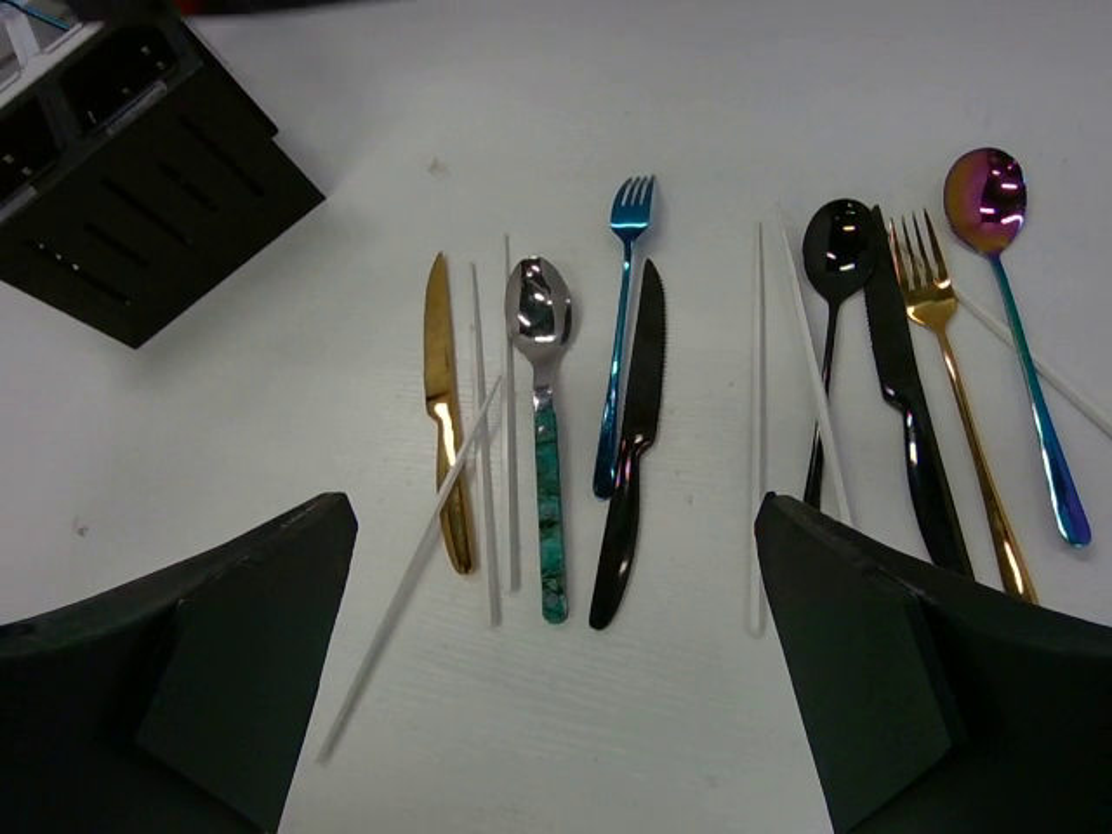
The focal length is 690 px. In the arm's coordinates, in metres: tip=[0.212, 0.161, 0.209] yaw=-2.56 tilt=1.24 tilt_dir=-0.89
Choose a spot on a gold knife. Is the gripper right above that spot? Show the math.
Gold knife: at (442, 398)
Where the gripper would land: (678, 607)
Offset right in the picture ≈ -0.133 m
Offset up in the picture ≈ 0.127 m
Picture right, in the arm's axes = (cos(yaw), sin(yaw)) = (cos(-2.56), sin(-2.56)) = (-0.836, -0.549)
Picture up, in the arm's axes = (-sin(yaw), cos(yaw)) = (0.549, -0.836)
Move = offset right * picture right + offset up * picture up = -0.133 * (-0.836, -0.549) + 0.127 * (0.549, -0.836) = (0.181, -0.033) m
Target = tip + move = (0.212, 0.161) + (0.181, -0.033) = (0.393, 0.128) m
Length of the move = sqrt(0.181^2 + (-0.033)^2) = 0.184 m
Lined up (within 0.02 m)? 0.184 >= 0.02, so no
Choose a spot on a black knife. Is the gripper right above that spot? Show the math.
Black knife: at (647, 365)
Where the gripper would land: (678, 607)
Offset right in the picture ≈ -0.008 m
Offset up in the picture ≈ 0.132 m
Picture right, in the arm's axes = (cos(yaw), sin(yaw)) = (cos(-2.56), sin(-2.56)) = (-0.836, -0.549)
Picture up, in the arm's axes = (-sin(yaw), cos(yaw)) = (0.549, -0.836)
Move = offset right * picture right + offset up * picture up = -0.008 * (-0.836, -0.549) + 0.132 * (0.549, -0.836) = (0.079, -0.106) m
Target = tip + move = (0.212, 0.161) + (0.079, -0.106) = (0.291, 0.055) m
Length of the move = sqrt(0.079^2 + (-0.106)^2) = 0.132 m
Lined up (within 0.02 m)? 0.132 >= 0.02, so no
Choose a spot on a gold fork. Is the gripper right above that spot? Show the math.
Gold fork: at (928, 291)
Where the gripper would land: (678, 607)
Offset right in the picture ≈ 0.141 m
Offset up in the picture ≈ 0.154 m
Picture right, in the arm's axes = (cos(yaw), sin(yaw)) = (cos(-2.56), sin(-2.56)) = (-0.836, -0.549)
Picture up, in the arm's axes = (-sin(yaw), cos(yaw)) = (0.549, -0.836)
Move = offset right * picture right + offset up * picture up = 0.141 * (-0.836, -0.549) + 0.154 * (0.549, -0.836) = (-0.033, -0.206) m
Target = tip + move = (0.212, 0.161) + (-0.033, -0.206) = (0.179, -0.045) m
Length of the move = sqrt((-0.033)^2 + (-0.206)^2) = 0.209 m
Lined up (within 0.02 m)? 0.209 >= 0.02, so no
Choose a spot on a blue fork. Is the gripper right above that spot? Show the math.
Blue fork: at (631, 209)
Where the gripper would land: (678, 607)
Offset right in the picture ≈ -0.010 m
Offset up in the picture ≈ 0.230 m
Picture right, in the arm's axes = (cos(yaw), sin(yaw)) = (cos(-2.56), sin(-2.56)) = (-0.836, -0.549)
Picture up, in the arm's axes = (-sin(yaw), cos(yaw)) = (0.549, -0.836)
Move = offset right * picture right + offset up * picture up = -0.010 * (-0.836, -0.549) + 0.230 * (0.549, -0.836) = (0.135, -0.187) m
Target = tip + move = (0.212, 0.161) + (0.135, -0.187) = (0.347, -0.026) m
Length of the move = sqrt(0.135^2 + (-0.187)^2) = 0.231 m
Lined up (within 0.02 m)? 0.231 >= 0.02, so no
